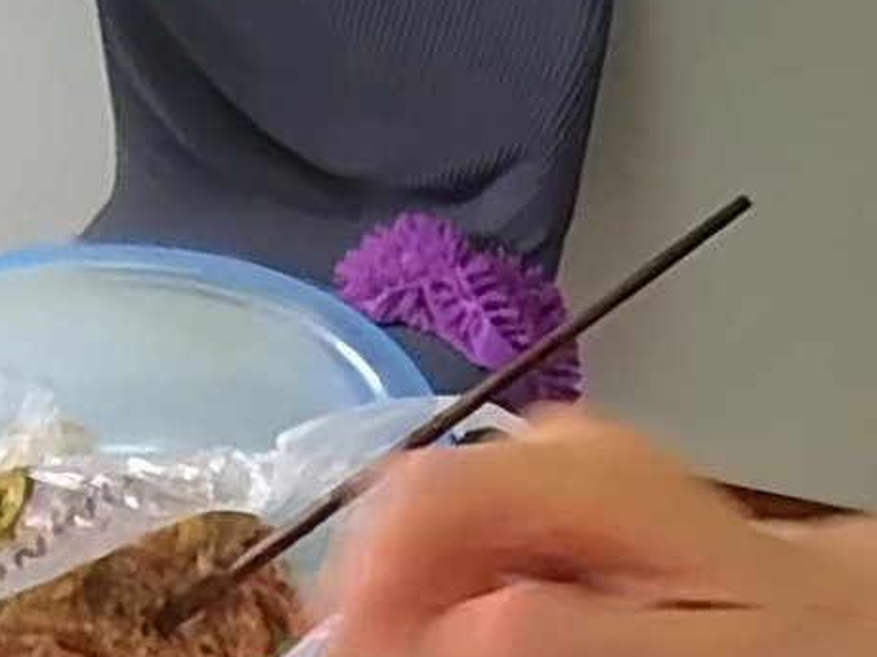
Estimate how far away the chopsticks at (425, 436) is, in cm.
41.0
